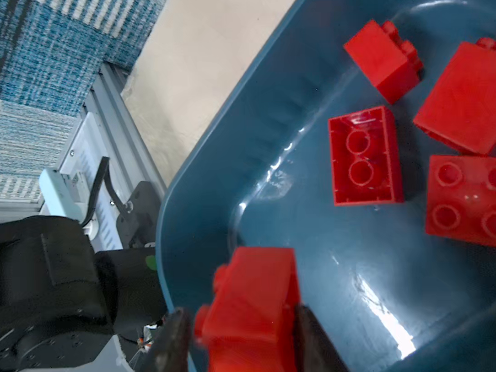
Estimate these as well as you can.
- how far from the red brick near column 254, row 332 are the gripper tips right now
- 2.1 centimeters
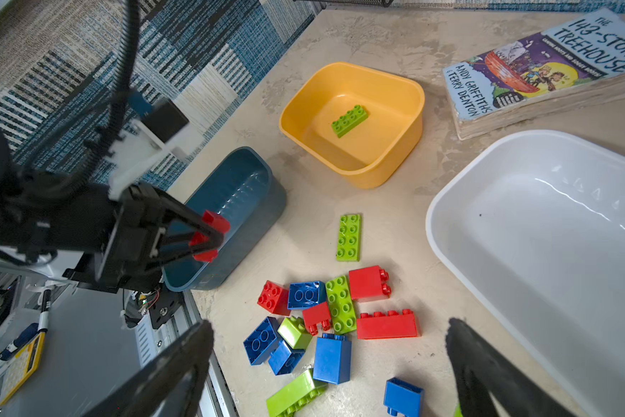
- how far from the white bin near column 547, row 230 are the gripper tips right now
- 28.5 centimeters
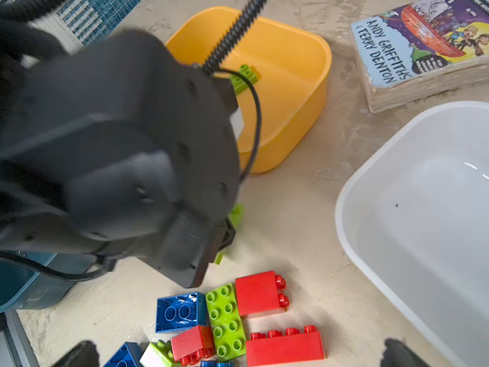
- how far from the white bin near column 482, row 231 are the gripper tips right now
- 26.7 centimeters
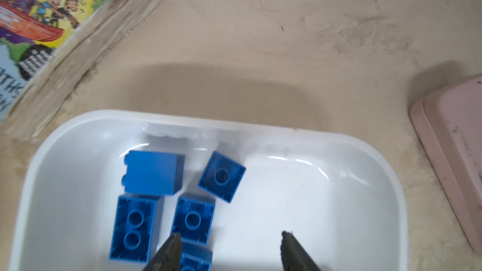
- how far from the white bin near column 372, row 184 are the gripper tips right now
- 11.4 centimeters
